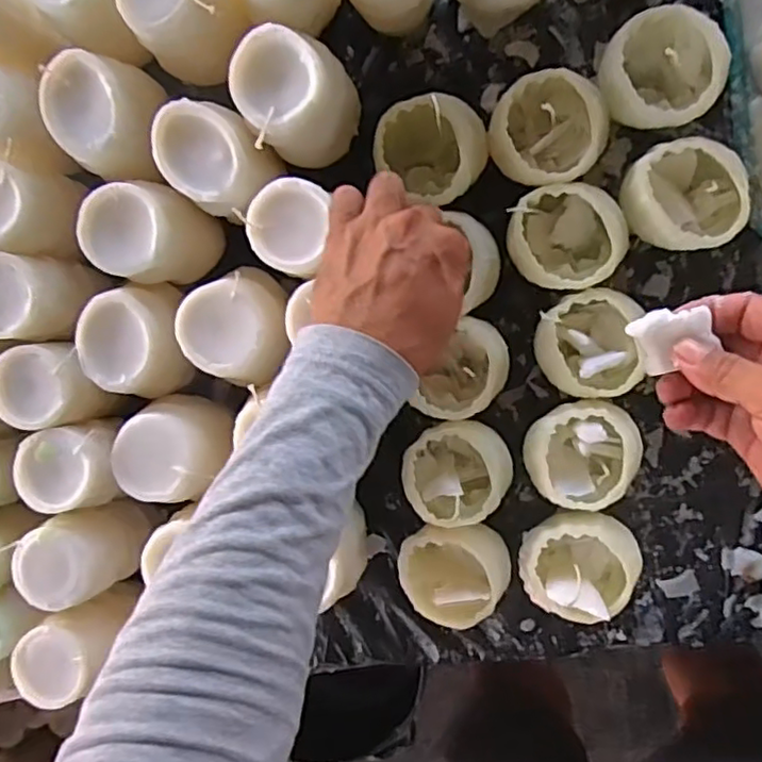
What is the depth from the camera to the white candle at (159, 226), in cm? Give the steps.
Edges: (75, 232), (224, 232)
Real size across the line of sight ≈ 10.6 cm
Size in the image = 224 − 75 = 149 px
Focal length ≈ 670 px
Distance = focal length × real size ÷ size in the image = 670 × 10.6 ÷ 149 = 47.7 cm
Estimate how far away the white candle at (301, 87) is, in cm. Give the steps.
Edges: (243, 38), (347, 152)
Real size across the line of sight ≈ 10.5 cm
Size in the image = √((347 − 243)² + (152 − 38)²) = 154 px
Distance = focal length × real size ÷ size in the image = 670 × 10.5 ÷ 154 = 45.7 cm
